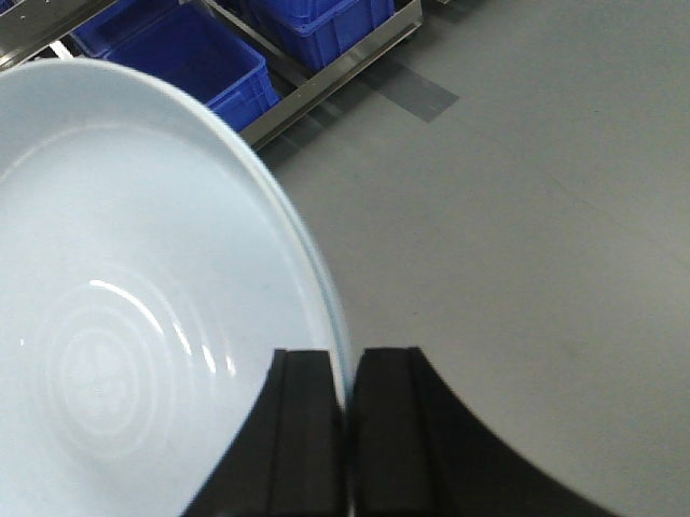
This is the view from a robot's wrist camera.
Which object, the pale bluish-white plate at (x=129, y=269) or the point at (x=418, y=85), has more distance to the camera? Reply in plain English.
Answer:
the point at (x=418, y=85)
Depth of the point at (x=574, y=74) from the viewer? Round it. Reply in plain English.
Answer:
That's 1.5 m.
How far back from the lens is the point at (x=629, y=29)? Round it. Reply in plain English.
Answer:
It's 1.5 m away.
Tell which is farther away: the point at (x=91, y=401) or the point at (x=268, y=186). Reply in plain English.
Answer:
It's the point at (x=91, y=401).
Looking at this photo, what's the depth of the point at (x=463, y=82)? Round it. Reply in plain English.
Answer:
Maybe 1.6 m.
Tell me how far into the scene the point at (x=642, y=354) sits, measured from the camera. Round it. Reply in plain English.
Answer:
1.1 m.
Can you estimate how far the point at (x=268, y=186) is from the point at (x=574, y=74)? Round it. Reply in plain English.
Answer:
Roughly 1.6 m.
